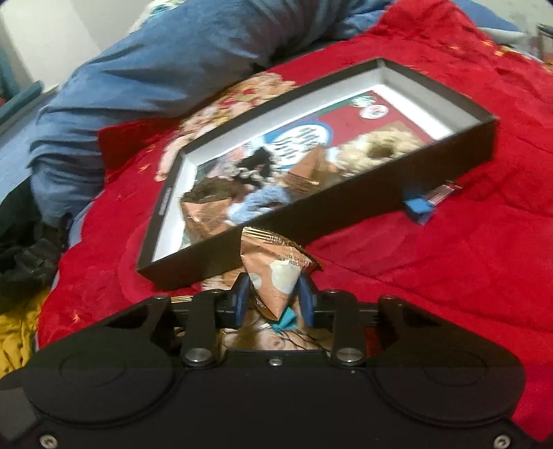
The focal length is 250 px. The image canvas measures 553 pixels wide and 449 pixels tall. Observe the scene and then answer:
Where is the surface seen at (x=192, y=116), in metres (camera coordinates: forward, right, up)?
(0.588, -0.206, 0.253)

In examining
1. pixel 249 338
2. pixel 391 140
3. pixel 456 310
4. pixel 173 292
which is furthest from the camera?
pixel 173 292

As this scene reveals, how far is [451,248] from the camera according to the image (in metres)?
0.137

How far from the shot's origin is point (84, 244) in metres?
0.379

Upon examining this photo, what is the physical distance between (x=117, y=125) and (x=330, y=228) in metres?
0.549

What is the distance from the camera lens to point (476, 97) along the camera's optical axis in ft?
0.671

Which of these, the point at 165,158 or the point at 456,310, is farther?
the point at 165,158

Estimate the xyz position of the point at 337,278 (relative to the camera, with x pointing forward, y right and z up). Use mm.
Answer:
(164, 42, -41)

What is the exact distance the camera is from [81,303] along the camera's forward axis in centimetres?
26.3

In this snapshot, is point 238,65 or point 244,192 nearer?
point 244,192

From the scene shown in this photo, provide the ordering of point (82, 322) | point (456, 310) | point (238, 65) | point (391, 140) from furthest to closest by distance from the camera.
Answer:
1. point (238, 65)
2. point (82, 322)
3. point (391, 140)
4. point (456, 310)

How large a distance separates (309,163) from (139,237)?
249 mm

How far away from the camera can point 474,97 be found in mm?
206

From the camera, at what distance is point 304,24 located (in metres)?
0.530

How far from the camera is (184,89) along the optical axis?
531 mm

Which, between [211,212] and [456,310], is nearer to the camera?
[456,310]

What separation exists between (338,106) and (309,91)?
0.048 m

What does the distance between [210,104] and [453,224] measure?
1.940 feet

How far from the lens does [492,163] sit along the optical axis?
0.146m

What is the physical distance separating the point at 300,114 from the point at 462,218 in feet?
0.798

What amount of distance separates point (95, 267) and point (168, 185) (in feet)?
0.548

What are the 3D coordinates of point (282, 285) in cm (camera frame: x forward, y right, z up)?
(13.2, 0.4, -3.6)

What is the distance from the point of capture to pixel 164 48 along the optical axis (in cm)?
45.1
